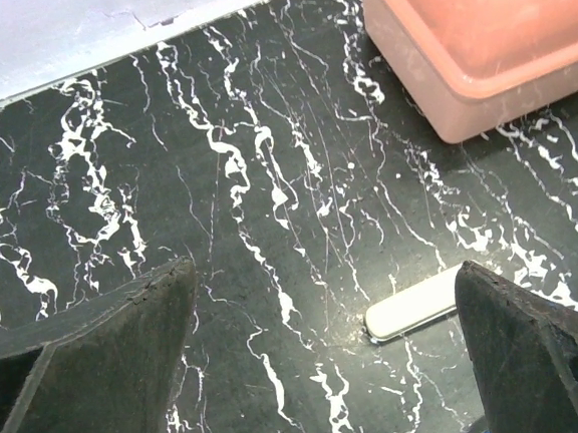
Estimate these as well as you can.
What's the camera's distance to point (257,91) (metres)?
0.492 m
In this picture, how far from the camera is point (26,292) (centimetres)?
44.0 cm
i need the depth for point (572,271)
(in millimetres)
372 mm
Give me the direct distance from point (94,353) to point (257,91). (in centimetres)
43.5 cm
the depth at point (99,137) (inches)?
19.6 in
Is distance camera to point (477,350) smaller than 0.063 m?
Nope
